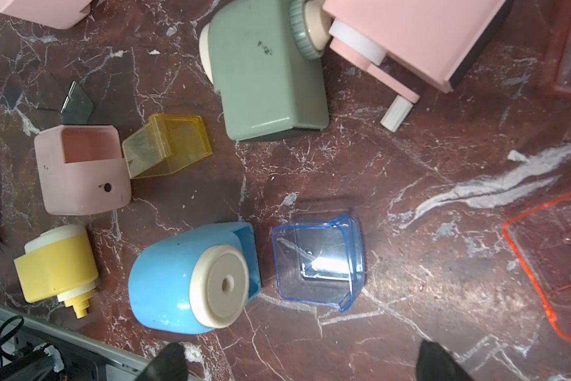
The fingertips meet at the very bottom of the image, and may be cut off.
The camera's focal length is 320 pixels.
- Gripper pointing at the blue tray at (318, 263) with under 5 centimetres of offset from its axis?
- no
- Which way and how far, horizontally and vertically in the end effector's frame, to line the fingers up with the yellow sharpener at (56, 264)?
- 26.0 centimetres to the left, 14.2 centimetres down
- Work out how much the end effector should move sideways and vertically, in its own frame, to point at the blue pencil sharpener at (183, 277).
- 7.3 centimetres to the left, 5.3 centimetres down
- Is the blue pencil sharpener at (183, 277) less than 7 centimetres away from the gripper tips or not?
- no
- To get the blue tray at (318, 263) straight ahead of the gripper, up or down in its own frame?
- down
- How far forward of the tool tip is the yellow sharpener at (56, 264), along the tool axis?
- around 20.0 centimetres
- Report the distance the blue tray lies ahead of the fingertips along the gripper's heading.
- around 13.0 centimetres
